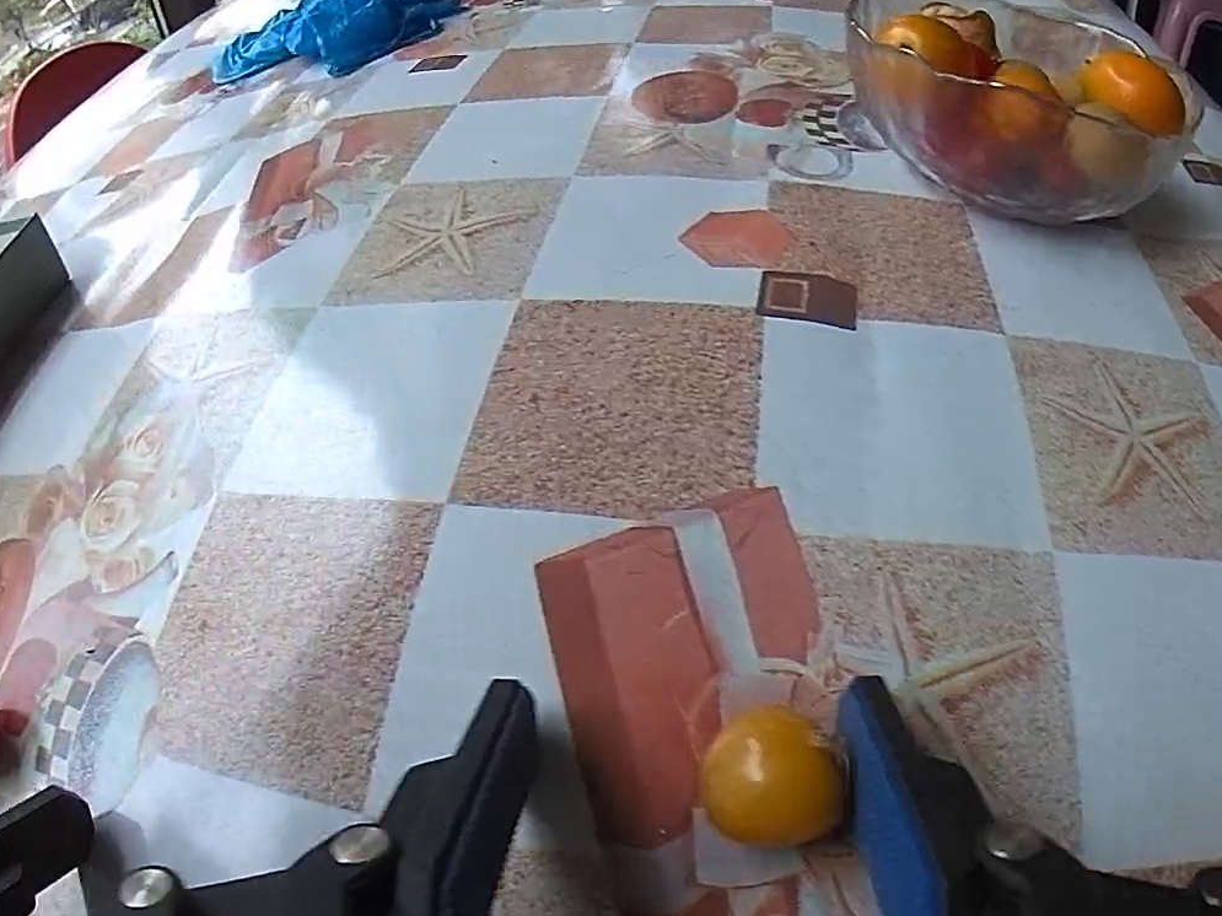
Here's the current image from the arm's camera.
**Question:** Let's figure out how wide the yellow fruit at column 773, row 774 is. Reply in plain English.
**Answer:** The physical width of the yellow fruit at column 773, row 774 comes out to 2.2 cm.

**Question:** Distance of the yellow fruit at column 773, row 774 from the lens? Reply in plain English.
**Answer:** Measured from the camera, the yellow fruit at column 773, row 774 is 10.3 cm away.

